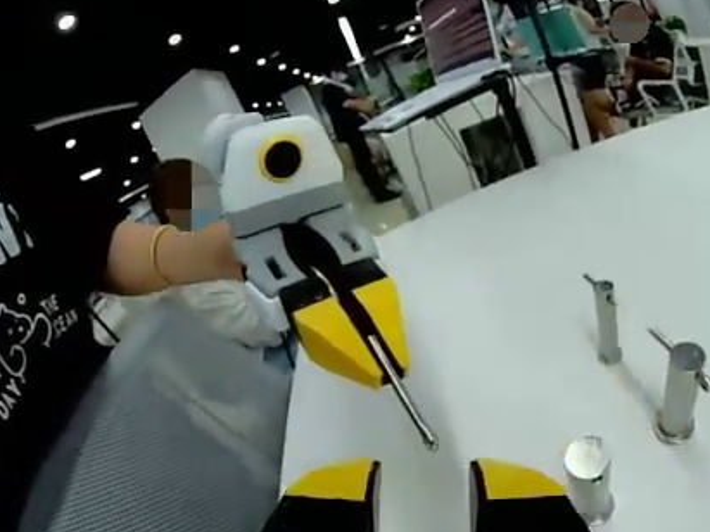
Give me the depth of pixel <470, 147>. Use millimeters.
2046 mm.

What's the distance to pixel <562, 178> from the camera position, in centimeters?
46.6 cm.

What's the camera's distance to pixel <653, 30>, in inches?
51.3 in.

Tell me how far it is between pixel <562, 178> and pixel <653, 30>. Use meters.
2.162 m.

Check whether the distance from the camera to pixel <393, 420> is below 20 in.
Yes.

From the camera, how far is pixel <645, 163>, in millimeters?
388 mm.

